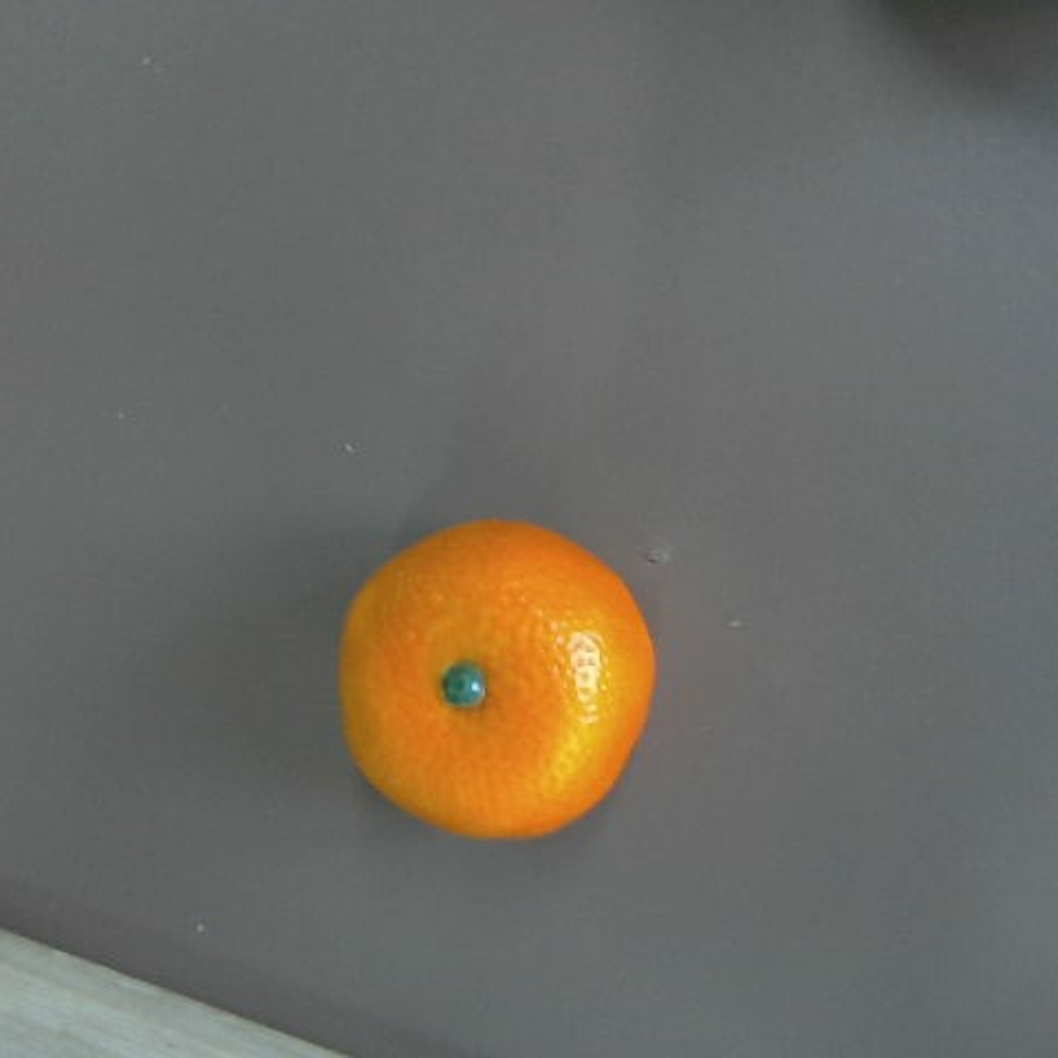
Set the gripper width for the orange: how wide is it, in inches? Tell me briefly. My estimate is 2.7 in.
